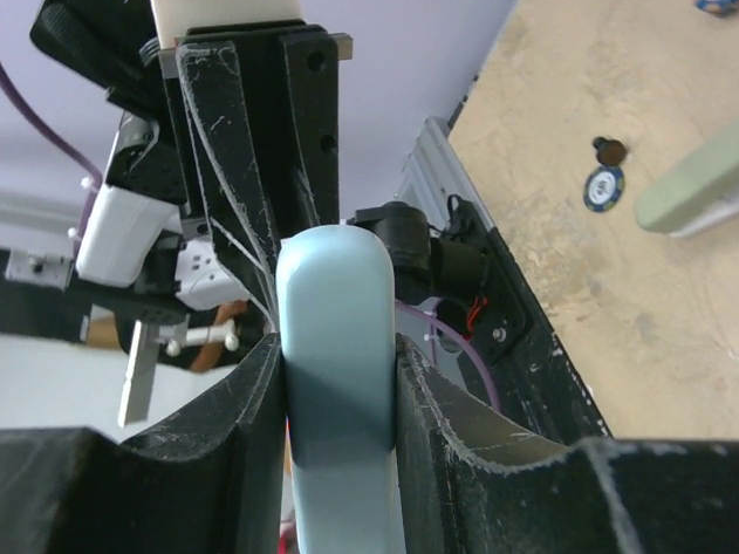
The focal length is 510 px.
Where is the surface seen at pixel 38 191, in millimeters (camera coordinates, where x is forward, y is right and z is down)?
(711, -481, -124)

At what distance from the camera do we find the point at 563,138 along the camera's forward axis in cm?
48.0

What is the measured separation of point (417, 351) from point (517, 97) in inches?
19.99

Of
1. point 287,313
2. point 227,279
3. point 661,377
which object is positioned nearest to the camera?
point 287,313

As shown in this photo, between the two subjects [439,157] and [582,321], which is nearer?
[582,321]

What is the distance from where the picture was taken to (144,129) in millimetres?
305

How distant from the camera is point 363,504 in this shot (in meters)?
0.131

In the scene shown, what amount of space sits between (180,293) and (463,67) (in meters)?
0.477

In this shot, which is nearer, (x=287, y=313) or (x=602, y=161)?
(x=287, y=313)

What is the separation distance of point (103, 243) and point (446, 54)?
1.634ft

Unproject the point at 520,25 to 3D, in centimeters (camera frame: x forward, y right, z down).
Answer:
(57.8, 16.9, -28.3)

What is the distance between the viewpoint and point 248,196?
0.199 meters

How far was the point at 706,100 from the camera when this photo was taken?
353 millimetres

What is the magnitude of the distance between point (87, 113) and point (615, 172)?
0.633m

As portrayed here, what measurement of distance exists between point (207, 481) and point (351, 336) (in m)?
0.058

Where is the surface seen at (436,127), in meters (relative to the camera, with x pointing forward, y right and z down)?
(0.724, 0.093, -0.211)

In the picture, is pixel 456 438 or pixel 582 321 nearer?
pixel 456 438

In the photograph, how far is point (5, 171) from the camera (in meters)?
0.681

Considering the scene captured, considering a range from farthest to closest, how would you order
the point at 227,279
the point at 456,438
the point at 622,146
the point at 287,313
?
1. the point at 227,279
2. the point at 622,146
3. the point at 287,313
4. the point at 456,438

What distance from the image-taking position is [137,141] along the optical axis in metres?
0.308

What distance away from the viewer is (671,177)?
318 mm

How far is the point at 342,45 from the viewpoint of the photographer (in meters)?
0.211

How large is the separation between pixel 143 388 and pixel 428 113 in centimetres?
96.4
